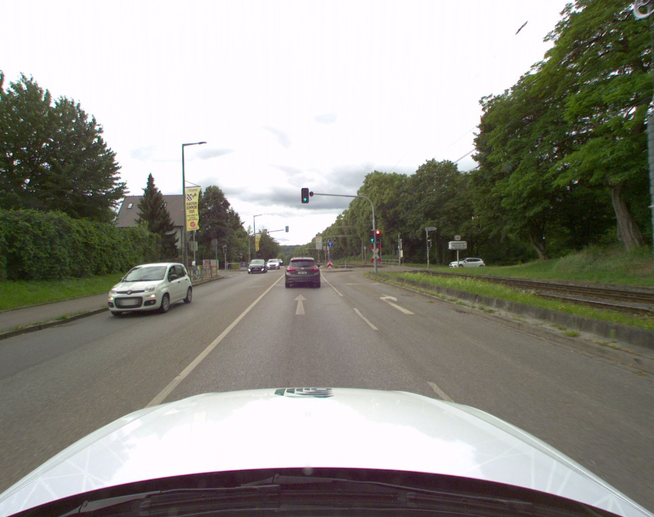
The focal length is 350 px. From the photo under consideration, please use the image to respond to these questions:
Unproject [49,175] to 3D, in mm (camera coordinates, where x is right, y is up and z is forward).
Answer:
(-14119, 4136, 16614)

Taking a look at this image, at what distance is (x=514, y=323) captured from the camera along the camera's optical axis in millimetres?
7780

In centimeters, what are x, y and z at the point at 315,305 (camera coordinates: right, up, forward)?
(-39, -142, 1064)

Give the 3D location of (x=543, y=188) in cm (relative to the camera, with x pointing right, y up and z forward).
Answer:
(1451, 467, 2498)

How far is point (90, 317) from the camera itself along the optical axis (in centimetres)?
1004

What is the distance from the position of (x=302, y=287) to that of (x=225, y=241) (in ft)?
111

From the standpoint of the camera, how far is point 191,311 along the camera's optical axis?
34.3ft

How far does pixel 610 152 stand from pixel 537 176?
3.79 meters

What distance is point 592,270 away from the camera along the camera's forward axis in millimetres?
19292

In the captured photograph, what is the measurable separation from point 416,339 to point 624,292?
43.4ft

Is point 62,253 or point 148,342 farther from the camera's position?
point 62,253

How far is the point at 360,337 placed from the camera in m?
6.60

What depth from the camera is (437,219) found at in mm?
46229

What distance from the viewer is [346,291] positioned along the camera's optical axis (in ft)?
49.3

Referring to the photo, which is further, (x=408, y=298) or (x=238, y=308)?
(x=408, y=298)

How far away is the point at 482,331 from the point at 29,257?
1625cm

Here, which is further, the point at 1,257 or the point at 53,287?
the point at 53,287

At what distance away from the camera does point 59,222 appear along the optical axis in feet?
48.4

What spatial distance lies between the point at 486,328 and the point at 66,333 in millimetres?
9285

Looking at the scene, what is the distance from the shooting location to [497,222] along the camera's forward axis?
102ft

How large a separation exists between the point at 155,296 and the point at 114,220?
17.8 metres

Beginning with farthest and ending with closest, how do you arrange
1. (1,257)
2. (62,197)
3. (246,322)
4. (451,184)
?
(451,184), (62,197), (1,257), (246,322)

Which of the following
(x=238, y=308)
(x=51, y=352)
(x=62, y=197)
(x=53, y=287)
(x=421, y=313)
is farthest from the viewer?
(x=62, y=197)
